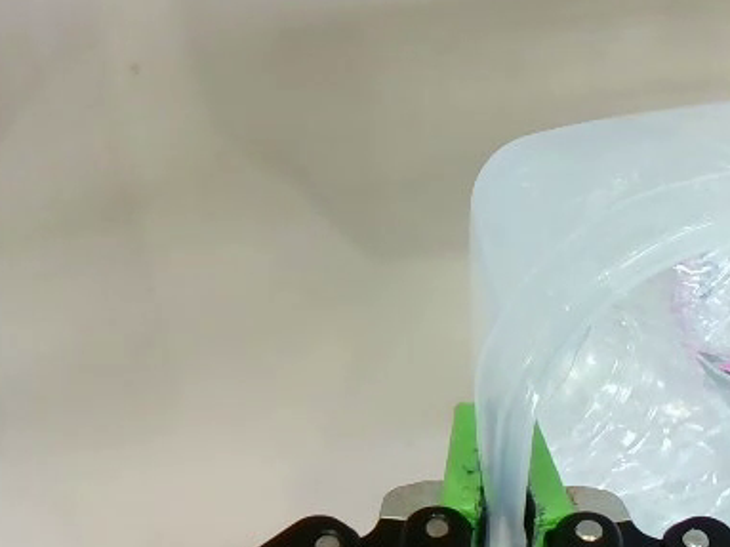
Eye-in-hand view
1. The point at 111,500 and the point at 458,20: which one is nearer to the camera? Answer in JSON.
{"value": "point at 458,20"}
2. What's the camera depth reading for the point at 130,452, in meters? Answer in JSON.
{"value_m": 0.354}
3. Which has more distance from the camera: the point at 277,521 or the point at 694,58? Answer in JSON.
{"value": "point at 277,521"}
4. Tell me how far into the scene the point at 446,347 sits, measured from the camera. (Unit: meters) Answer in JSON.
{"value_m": 0.343}
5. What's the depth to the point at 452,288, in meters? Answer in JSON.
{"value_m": 0.326}
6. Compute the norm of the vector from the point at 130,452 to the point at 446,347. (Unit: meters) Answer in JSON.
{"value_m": 0.180}
